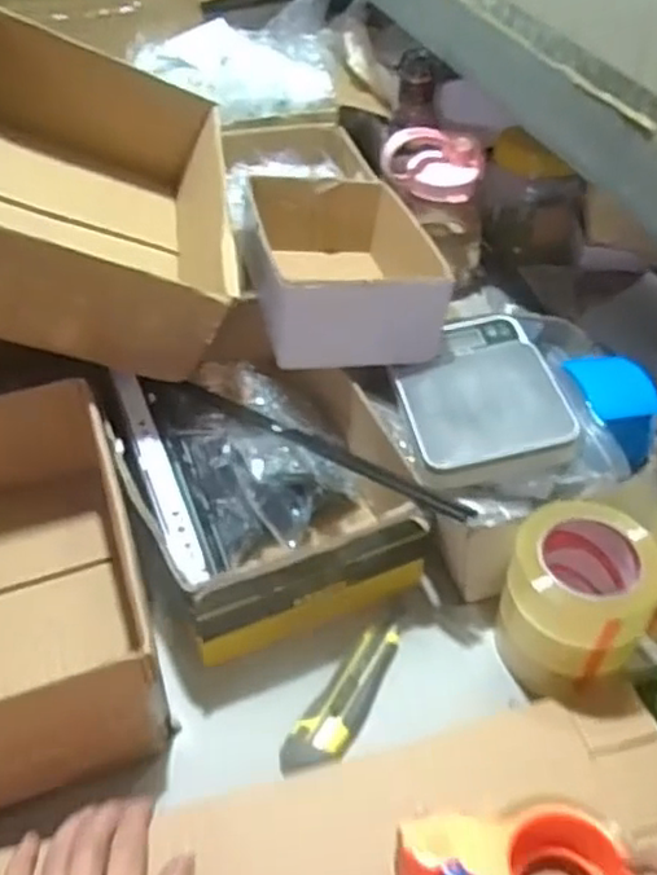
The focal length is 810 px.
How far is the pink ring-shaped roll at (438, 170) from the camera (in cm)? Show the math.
Opposite edges: (379, 165), (484, 165)
Physical size across the view: about 13.0 cm
Size in the image = 484 - 379 = 105 px
Depth = focal length * physical size / size in the image = 810 * 13.0 / 105 = 100.3 cm
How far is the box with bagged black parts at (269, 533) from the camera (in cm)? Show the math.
Opposite edges: (112, 372), (227, 662)
Physical size across the view: about 29.4 cm
Size in the image = sqrt((227 - 112)^2 + (662 - 372)^2) = 312 px
Depth = focal length * physical size / size in the image = 810 * 29.4 / 312 = 76.3 cm
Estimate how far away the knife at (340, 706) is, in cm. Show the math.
Opposite edges: (398, 625), (284, 774)
Physical size across the view: about 15.1 cm
Size in the image = sqrt((398 - 284)^2 + (774 - 625)^2) = 188 px
Depth = focal length * physical size / size in the image = 810 * 15.1 / 188 = 65.1 cm
